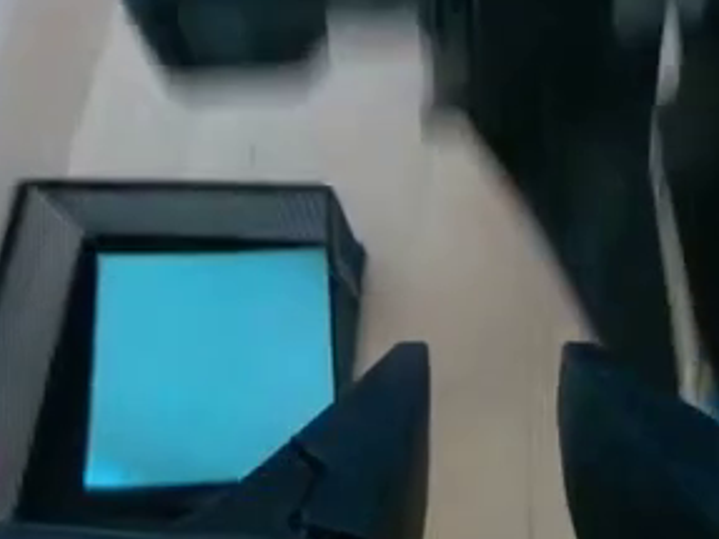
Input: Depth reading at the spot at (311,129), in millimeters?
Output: 315
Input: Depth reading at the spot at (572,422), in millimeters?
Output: 93
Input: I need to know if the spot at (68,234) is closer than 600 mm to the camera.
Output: yes
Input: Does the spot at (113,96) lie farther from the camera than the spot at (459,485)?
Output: yes
